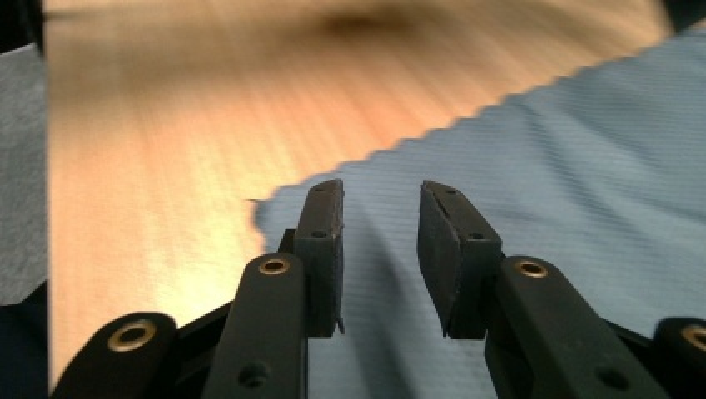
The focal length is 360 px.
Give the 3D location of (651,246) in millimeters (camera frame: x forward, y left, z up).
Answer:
(122, -102, -16)

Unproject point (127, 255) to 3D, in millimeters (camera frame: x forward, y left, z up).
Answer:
(127, 80, -20)

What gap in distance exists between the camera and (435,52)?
0.596 feet

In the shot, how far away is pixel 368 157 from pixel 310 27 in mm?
96

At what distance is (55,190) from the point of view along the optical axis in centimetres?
14.4

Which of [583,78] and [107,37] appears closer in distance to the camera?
[583,78]

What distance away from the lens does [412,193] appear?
13.7cm

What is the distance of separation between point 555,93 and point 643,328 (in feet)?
0.34

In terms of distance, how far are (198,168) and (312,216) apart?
8.8 cm

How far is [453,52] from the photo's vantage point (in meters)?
0.18

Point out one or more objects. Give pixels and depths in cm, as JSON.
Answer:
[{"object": "cloth", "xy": [566, 157], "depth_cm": 14.4}]

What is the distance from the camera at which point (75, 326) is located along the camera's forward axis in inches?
4.51

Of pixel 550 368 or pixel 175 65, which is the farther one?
pixel 175 65

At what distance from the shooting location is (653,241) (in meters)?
0.12

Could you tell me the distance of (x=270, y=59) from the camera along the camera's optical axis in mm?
183

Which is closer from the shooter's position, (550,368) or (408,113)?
(550,368)

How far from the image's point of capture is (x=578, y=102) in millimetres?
160

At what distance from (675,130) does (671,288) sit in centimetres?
7.5
